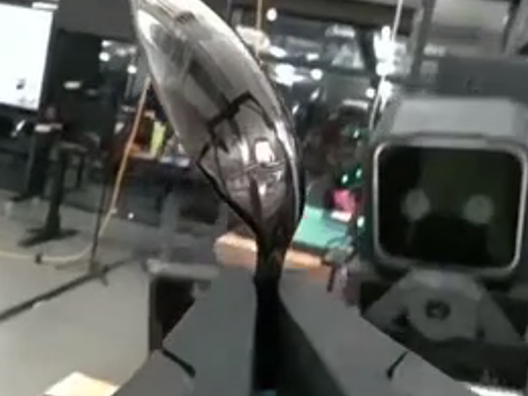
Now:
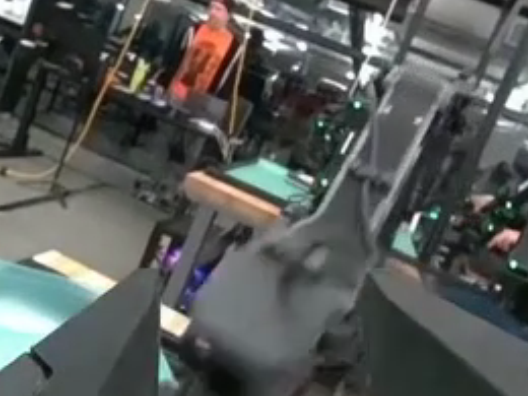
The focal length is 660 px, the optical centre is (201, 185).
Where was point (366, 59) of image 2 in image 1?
[382, 77]
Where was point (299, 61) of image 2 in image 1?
[317, 89]
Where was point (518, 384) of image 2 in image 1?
on the gripper
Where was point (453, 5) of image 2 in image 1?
[459, 6]
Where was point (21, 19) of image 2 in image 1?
[34, 104]
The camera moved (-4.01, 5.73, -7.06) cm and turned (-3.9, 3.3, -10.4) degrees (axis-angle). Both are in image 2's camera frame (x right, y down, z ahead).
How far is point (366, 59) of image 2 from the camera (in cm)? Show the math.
In image 1: (382, 77)
Lens distortion: small
With the camera's turn undone = (382, 77) rotated by (3.9, -3.3, 10.4) degrees = (364, 64)
Parallax in y = 64 - 59 = 5 px, too small to triangulate
Estimated depth ≈ 460.2 cm
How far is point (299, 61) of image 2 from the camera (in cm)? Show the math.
In image 1: (317, 89)
Lens distortion: small
With the camera's turn undone = (317, 89) rotated by (3.9, -3.3, 10.4) degrees = (299, 63)
Parallax in y = 63 - 61 = 2 px, too small to triangulate
Estimated depth ≈ 469.0 cm
